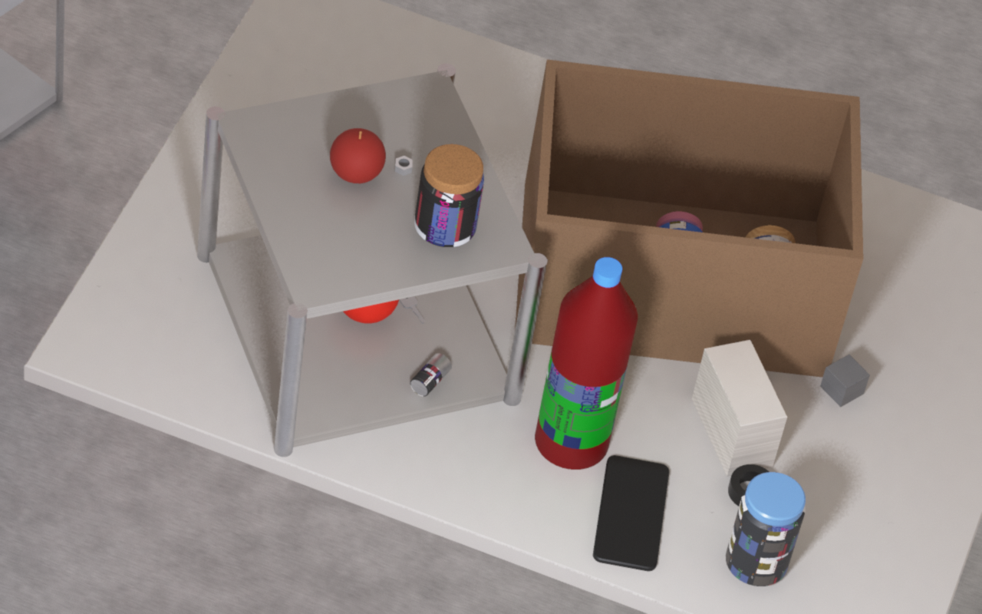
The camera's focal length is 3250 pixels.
**Compute the depth of the box @ (739, 406) in camera coordinates. (Unit: cm)**
374 cm

**How far are the battery @ (430, 374) and the box @ (739, 406) from each other, in cm?**
36 cm

**Calculate the distance from the cube @ (845, 380) to pixel (821, 525). (Unit: cm)**
19 cm

**Please tell me the depth of the phone @ (631, 513) as seen from the camera. (Unit: cm)**
374 cm

**What is the true 3D distance from pixel (234, 42) to pixel (538, 450), in cm?**
74 cm

**distance camera the battery @ (430, 374)
(Unit: cm)**
379 cm

**please estimate depth for the cube @ (845, 380)
(Unit: cm)**
386 cm

**For this image, determine the depth of pixel (258, 288). (Unit: cm)**
388 cm

